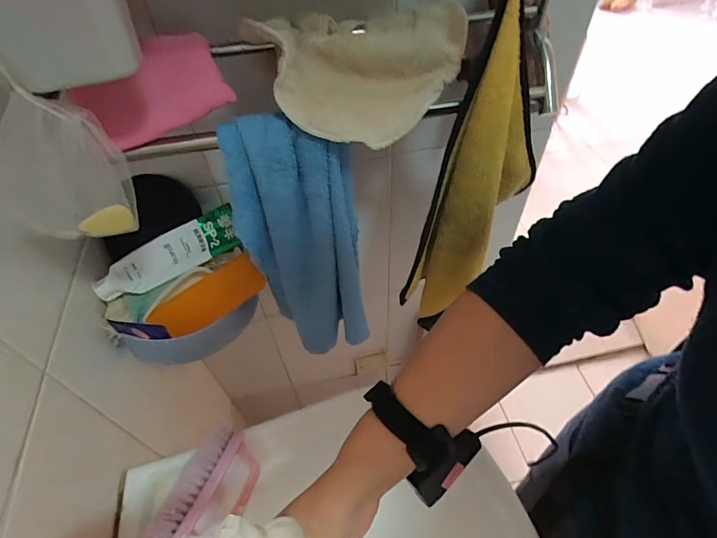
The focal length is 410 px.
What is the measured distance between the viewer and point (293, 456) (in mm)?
504

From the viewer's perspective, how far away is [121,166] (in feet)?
1.083

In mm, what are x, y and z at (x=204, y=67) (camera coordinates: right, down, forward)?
(-130, -169, 347)

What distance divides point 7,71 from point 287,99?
0.609ft

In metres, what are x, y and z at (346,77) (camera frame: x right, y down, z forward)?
(-0.011, -0.176, 0.379)

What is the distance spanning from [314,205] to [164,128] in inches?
5.98

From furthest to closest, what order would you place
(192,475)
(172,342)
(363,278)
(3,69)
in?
(363,278), (172,342), (192,475), (3,69)

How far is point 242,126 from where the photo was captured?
361mm

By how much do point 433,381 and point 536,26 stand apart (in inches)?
14.57

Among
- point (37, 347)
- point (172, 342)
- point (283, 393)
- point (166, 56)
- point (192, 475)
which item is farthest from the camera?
point (283, 393)

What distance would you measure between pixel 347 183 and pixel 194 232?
0.218m

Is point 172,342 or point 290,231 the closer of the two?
point 290,231

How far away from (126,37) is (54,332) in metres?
0.302

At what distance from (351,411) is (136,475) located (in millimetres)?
262

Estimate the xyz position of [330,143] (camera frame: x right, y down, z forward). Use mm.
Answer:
(-26, -115, 377)

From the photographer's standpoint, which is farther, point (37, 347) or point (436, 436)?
point (37, 347)

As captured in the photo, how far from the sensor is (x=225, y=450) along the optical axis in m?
0.463

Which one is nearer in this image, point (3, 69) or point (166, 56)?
point (3, 69)

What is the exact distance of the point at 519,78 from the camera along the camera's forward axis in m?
0.384

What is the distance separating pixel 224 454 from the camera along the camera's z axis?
460 mm

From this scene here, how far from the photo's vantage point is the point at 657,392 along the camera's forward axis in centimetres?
33.8

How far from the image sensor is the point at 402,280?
820mm

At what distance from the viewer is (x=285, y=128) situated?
369 mm
